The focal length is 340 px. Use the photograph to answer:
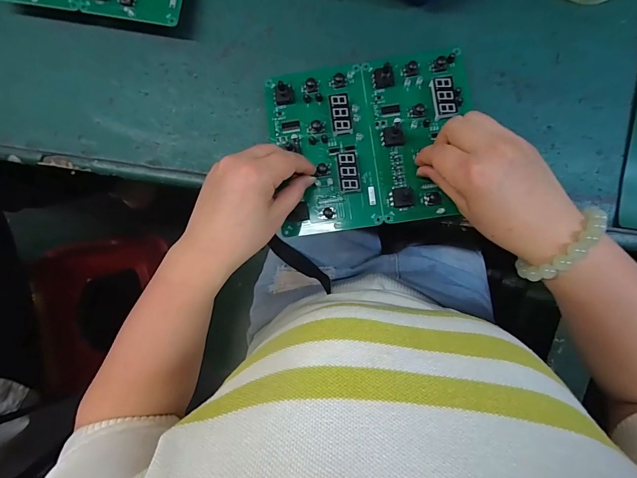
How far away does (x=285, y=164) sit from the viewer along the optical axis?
10.85 inches

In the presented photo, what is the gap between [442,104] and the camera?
1.073 ft

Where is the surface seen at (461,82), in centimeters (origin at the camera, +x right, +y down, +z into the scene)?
(14.5, -15.8, 34.3)

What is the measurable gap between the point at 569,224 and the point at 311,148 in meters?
0.229

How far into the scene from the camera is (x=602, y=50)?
33.7 cm

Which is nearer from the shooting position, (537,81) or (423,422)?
(423,422)

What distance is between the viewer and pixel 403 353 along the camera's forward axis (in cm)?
22.1

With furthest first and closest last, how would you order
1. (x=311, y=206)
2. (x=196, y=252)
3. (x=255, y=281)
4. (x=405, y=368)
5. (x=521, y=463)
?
(x=255, y=281) > (x=311, y=206) > (x=196, y=252) > (x=405, y=368) > (x=521, y=463)

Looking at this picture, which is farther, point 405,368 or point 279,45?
point 279,45

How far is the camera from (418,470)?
0.170 meters

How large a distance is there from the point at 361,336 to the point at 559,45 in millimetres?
358

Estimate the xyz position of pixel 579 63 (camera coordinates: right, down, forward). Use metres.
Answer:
(0.265, -0.178, 0.341)

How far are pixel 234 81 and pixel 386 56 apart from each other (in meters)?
0.163

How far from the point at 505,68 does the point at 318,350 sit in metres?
0.335

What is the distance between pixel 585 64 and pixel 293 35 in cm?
30.1

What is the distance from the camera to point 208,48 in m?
0.366

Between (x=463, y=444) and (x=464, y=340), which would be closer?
(x=463, y=444)

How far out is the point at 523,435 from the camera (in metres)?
0.185

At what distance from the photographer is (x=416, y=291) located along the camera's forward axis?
0.460m

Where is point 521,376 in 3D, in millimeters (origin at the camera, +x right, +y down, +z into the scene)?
(128, 87, 214)

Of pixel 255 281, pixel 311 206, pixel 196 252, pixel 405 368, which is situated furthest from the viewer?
pixel 255 281

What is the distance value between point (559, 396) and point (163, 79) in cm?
44.4

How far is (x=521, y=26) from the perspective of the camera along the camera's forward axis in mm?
343
